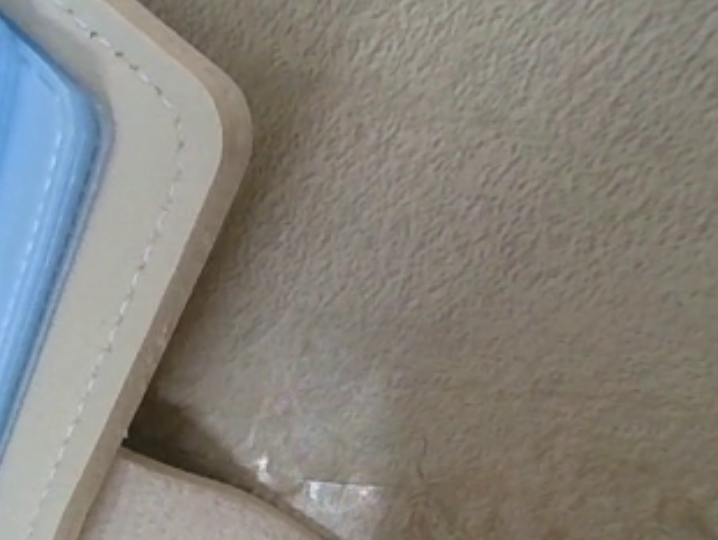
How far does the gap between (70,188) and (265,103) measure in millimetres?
18

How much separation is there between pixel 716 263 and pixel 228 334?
0.044m

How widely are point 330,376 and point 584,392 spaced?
0.023 meters

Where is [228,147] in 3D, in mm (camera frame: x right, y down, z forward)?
(-10, -10, 73)

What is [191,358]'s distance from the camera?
0.295 feet

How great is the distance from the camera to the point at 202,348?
0.089m

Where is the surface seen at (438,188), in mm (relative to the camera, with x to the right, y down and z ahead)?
(6, -6, 74)

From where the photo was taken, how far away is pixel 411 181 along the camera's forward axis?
0.075 meters

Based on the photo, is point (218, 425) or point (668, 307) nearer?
point (668, 307)

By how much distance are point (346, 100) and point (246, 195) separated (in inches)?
0.52

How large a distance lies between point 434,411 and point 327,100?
1.11 inches

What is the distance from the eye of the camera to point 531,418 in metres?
0.077

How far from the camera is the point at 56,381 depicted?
8.5cm

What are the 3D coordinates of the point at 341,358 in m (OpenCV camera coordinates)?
(-0.002, 0.008, 0.083)

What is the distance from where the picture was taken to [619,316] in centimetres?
7.1

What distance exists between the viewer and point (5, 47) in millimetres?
76

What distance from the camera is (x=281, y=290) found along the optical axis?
0.084m

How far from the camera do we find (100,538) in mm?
97

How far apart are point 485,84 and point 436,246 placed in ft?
0.045
